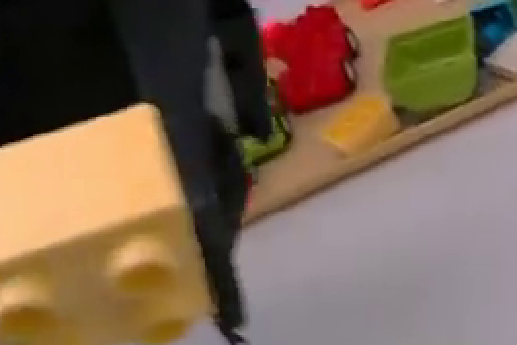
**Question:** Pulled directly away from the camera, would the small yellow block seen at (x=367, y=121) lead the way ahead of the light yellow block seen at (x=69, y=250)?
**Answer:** Yes

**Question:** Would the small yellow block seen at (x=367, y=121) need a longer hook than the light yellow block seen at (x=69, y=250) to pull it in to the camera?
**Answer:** Yes

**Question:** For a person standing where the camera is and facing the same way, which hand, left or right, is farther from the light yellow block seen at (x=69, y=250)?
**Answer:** Right

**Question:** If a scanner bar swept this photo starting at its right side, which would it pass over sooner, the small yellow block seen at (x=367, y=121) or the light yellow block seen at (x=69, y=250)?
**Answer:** The small yellow block

